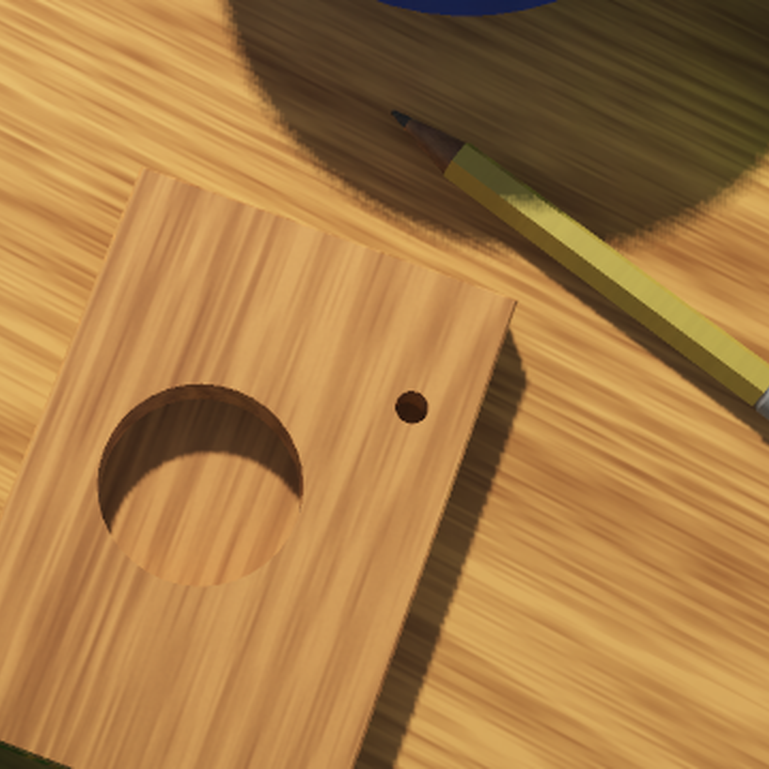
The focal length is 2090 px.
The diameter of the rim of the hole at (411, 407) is 0.5 cm.
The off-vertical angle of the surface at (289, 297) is 90°.
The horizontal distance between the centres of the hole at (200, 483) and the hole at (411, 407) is 3.6 cm.
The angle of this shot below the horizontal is 75°.
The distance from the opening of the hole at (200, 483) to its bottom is 1.0 cm.
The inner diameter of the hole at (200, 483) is 3.3 cm.
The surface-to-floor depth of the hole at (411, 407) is 0.8 cm.
